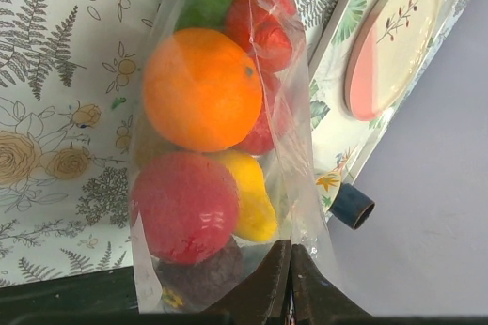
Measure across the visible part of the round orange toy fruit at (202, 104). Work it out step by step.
Real size: about 7.4 cm
Edges: (202, 28), (202, 151)
Size in pixels = 151 - 28 = 123 px
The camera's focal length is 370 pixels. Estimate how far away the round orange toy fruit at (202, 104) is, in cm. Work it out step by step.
Distance = focal length * real size / size in pixels = 370 * 7.4 / 123 = 22.3 cm
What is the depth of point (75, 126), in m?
0.26
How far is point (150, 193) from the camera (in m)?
0.21
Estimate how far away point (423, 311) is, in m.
0.76
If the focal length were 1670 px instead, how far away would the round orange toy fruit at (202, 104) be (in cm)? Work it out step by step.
Distance = focal length * real size / size in pixels = 1670 * 7.4 / 123 = 100.5 cm
